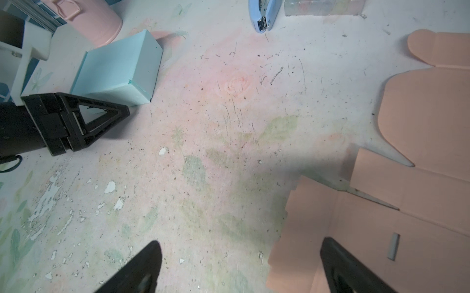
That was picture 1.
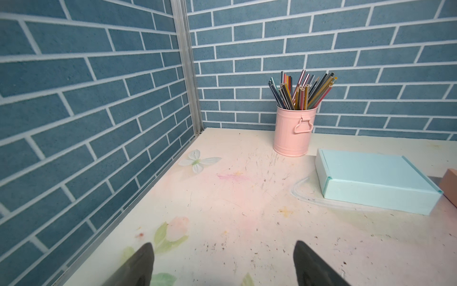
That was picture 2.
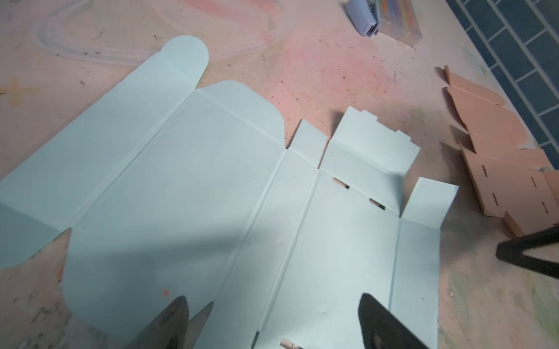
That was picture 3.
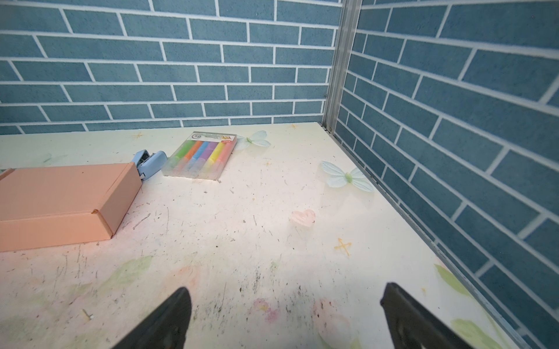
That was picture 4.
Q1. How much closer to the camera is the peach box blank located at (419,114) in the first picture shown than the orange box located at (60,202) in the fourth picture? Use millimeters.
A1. 84mm

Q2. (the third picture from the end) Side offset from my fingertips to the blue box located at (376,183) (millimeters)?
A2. 263mm to the right

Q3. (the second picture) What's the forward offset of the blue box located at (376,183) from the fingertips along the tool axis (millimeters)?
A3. 158mm

